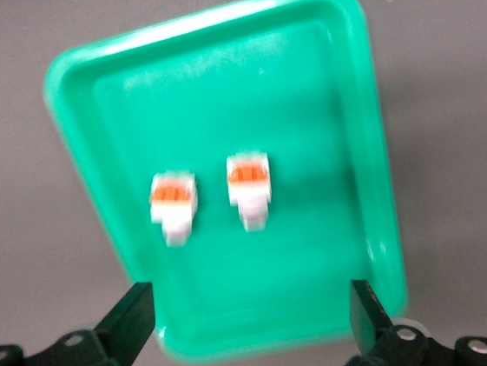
[INFO] gap fingertips the green tray at (323,67) (metres): 0.212
